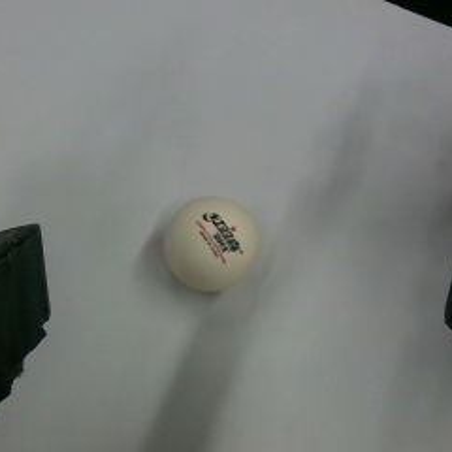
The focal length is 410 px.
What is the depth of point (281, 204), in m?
0.21
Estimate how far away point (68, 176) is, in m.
0.20
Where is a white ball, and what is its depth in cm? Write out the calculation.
Location: (213, 232)
Edges: (164, 244), (257, 244)
Size in the image = 257 - 164 = 93 px
True size: about 3.7 cm
Depth = focal length * true size / size in the image = 410 * 3.7 / 93 = 16.3 cm
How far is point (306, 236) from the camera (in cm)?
20.7
